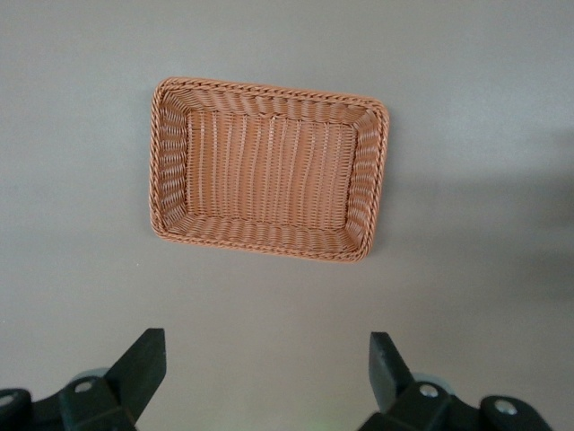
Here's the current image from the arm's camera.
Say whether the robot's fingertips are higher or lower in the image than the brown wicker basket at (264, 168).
lower
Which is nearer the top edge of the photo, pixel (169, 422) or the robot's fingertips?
the robot's fingertips
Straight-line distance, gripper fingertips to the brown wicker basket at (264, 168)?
43.3 centimeters
